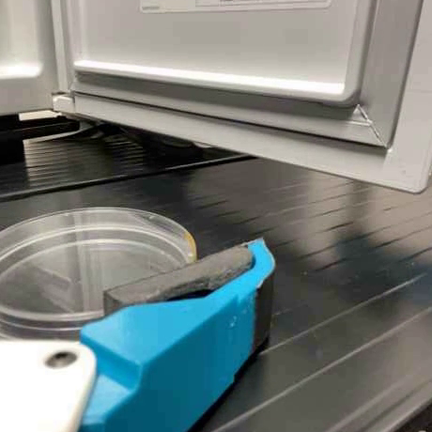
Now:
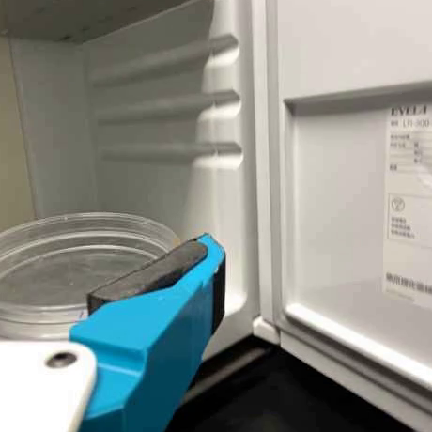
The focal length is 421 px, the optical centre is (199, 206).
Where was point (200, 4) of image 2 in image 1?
out of view
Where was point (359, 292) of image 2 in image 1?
[126, 21]
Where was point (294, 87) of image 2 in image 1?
out of view
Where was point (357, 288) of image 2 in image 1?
[124, 18]
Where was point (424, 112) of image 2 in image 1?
out of view
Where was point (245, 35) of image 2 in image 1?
out of view
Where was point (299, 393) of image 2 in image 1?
[92, 152]
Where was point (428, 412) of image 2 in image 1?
[170, 109]
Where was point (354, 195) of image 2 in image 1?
out of view
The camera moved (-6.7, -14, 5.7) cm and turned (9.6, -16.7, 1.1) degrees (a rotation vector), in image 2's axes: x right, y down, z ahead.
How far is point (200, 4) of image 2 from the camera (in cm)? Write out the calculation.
Same point in image 1: out of view, so can't triangulate
Depth ≈ 32.5 cm
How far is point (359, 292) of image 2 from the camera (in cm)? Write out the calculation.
Same point in image 1: (126, 21)
Lens distortion: small
Without the rotation = (126, 21) rotated by (-9.6, 16.7, -1.1) degrees = (248, 102)
Parallax in y = 102 − 292 = -190 px
Pixels from centre = 102 − 206 = -104 px
Depth = (focal length × move down − pixels from centre × move ahead) / parallax = (421 × (-14) − (-104) × 5.7) / (-190) = (-5894 − (-592.8)) / (-190) = -5301.2 / (-190) = 27.9 cm
